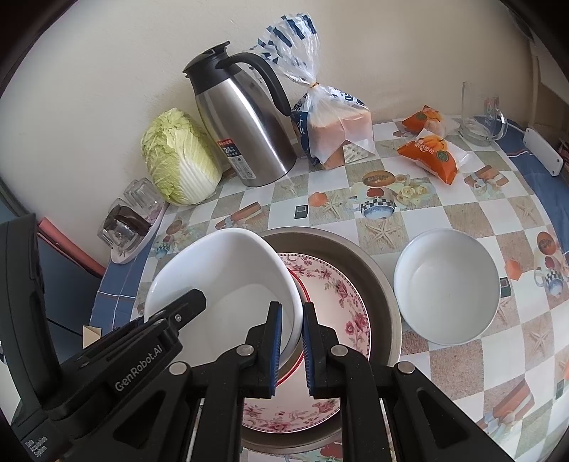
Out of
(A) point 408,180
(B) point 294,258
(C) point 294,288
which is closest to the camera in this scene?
(C) point 294,288

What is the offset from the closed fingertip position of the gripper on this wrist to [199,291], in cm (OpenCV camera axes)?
(-7.1, -0.4, 3.1)

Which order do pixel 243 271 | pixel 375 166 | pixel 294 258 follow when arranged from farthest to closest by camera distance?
pixel 375 166 > pixel 294 258 > pixel 243 271

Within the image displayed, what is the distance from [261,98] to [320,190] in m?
0.189

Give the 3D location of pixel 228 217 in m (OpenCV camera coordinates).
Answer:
(-0.111, -0.061, 0.392)

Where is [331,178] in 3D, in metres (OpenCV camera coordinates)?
(0.073, -0.120, 0.346)

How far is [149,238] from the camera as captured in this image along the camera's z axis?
475 mm

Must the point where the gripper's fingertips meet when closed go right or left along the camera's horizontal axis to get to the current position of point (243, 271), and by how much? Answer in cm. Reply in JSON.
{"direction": "left", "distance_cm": 3.6}

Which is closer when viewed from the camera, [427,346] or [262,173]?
[427,346]

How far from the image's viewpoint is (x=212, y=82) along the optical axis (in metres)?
0.248

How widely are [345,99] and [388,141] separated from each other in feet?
0.414

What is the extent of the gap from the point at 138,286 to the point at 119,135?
432mm

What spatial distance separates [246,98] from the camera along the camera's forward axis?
283 mm

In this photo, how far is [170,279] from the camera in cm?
15.0

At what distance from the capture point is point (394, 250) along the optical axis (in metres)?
0.247

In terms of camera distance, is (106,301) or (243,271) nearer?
(243,271)

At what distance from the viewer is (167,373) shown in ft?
0.199

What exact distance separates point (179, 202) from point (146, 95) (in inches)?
11.70

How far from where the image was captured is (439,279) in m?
0.192

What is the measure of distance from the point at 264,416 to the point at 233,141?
0.382 m

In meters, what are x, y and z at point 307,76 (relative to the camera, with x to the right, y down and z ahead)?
(0.028, -0.254, 0.244)

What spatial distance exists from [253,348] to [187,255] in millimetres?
103

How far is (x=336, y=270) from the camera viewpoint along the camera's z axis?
20.1 cm

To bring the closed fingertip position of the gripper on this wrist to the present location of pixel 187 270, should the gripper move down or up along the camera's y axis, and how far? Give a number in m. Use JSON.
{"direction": "up", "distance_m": 0.021}

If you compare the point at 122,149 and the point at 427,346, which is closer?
the point at 427,346

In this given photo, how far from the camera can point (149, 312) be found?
0.136 meters

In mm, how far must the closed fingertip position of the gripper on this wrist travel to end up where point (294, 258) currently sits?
103
